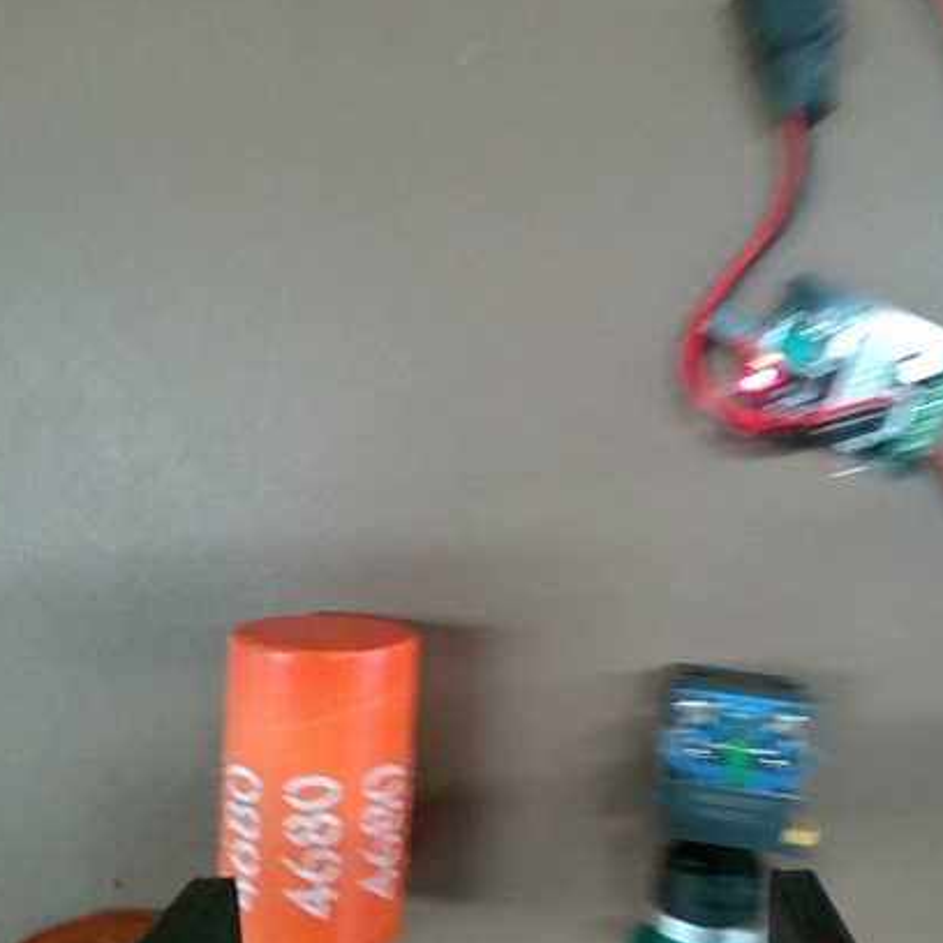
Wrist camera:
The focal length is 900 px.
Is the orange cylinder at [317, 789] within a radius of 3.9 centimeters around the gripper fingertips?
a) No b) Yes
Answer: a
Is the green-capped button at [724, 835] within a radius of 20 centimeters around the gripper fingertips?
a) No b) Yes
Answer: b
